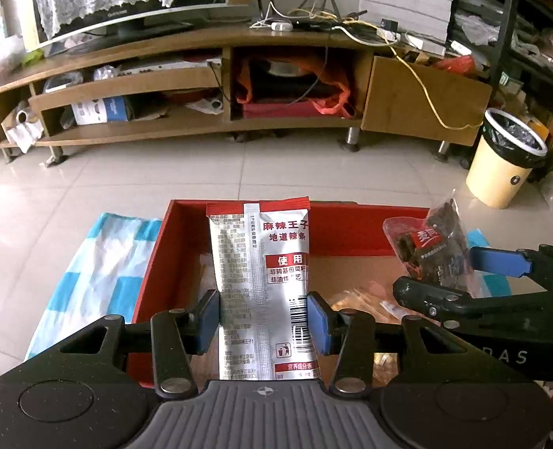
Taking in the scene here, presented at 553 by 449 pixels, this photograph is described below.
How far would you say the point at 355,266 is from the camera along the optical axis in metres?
0.312

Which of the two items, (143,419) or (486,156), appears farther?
(486,156)

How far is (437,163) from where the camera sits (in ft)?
3.198

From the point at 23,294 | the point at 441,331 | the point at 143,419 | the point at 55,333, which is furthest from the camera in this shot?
the point at 23,294

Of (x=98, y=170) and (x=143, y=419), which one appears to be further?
(x=98, y=170)

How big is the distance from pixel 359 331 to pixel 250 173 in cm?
80.6

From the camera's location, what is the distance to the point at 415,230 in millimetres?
171

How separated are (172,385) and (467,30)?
126.7 cm

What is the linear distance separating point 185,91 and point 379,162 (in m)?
0.696

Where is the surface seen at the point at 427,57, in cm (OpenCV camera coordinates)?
(42.6, -46.8, 65.7)

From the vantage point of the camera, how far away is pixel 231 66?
72.3 cm

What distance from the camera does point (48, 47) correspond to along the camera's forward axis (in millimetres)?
845

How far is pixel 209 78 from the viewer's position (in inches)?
27.16

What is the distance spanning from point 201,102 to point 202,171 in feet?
0.845

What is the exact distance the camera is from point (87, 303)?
260 millimetres

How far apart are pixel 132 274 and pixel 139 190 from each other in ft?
1.916

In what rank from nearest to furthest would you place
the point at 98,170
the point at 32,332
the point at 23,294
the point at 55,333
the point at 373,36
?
the point at 55,333 < the point at 32,332 < the point at 23,294 < the point at 373,36 < the point at 98,170

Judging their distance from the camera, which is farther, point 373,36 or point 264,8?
point 264,8

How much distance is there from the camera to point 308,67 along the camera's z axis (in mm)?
782

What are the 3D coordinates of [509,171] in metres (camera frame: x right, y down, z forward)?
(0.736, -0.170, 0.710)

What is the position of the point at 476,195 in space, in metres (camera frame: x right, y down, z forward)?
(0.702, -0.105, 0.867)

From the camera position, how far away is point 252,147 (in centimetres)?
95.8

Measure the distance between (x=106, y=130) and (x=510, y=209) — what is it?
1.438m
